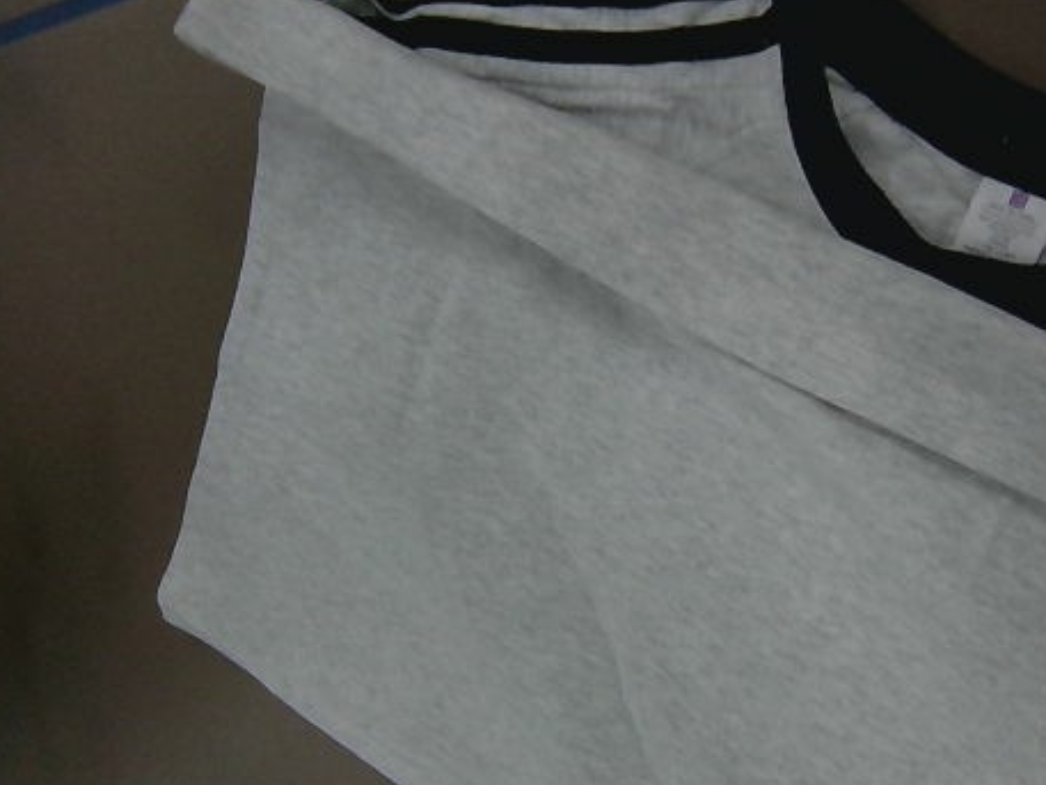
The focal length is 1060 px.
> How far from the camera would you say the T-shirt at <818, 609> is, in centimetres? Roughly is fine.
37 centimetres.
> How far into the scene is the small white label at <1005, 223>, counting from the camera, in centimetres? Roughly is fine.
That's 33 centimetres.
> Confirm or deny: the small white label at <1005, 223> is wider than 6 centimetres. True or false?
false
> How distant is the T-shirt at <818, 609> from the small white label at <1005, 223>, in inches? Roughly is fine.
Roughly 6 inches in a straight line.
